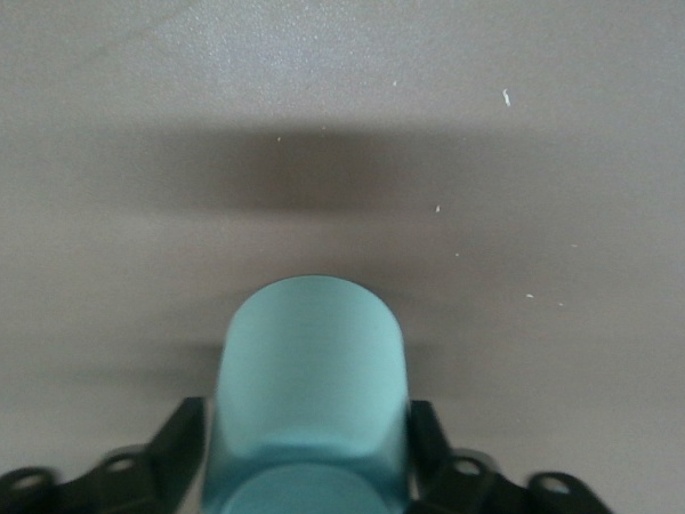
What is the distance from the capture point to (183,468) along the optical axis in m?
0.134

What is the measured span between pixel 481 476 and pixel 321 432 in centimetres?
4.0

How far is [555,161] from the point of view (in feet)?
0.541

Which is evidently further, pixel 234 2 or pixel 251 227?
pixel 251 227

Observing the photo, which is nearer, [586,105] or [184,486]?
[184,486]

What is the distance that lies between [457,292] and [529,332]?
0.126 ft

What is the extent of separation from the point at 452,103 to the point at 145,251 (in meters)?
0.128

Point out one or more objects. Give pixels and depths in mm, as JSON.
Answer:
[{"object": "pale mint green tapered cup", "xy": [308, 399], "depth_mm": 118}]

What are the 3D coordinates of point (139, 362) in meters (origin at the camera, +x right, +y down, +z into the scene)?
(-0.087, 0.045, 0.187)

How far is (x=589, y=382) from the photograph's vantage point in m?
0.199

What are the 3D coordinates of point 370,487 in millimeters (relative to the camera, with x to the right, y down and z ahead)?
(7, 58, 111)

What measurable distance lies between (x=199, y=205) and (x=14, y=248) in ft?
0.246

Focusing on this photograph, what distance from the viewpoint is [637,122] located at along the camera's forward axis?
16.1cm

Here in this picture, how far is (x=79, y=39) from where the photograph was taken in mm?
145

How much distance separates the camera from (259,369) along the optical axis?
0.434ft

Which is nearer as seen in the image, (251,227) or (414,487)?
(414,487)

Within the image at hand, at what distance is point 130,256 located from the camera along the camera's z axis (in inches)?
6.74

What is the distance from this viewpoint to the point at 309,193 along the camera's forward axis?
0.165 m
